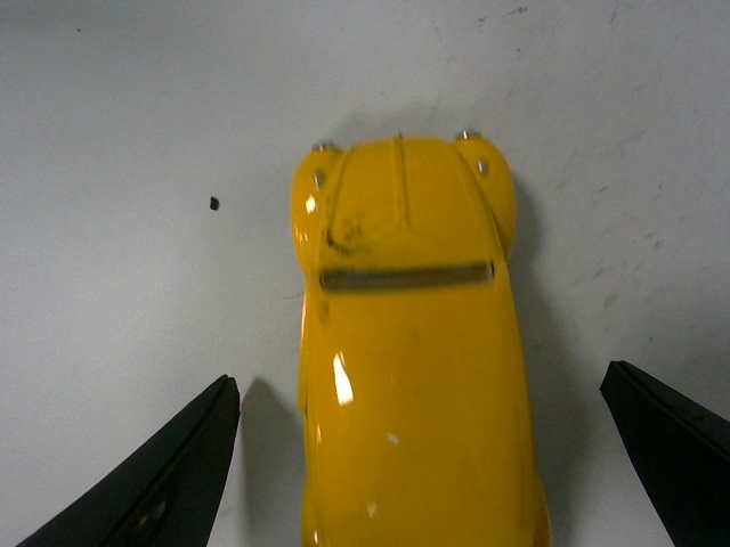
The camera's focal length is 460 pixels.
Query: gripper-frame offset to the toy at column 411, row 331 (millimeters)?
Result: right 0, up 20, back 9
